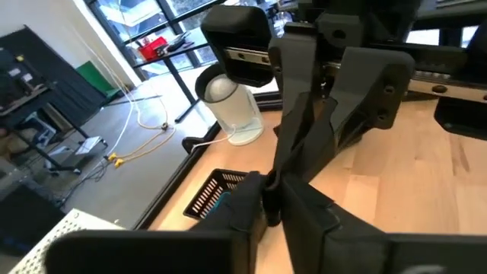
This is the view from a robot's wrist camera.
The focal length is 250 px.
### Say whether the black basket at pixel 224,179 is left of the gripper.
yes

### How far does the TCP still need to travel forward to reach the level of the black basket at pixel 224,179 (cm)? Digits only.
35

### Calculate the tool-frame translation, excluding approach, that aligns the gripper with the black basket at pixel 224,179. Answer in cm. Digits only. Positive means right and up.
[-6, -19]

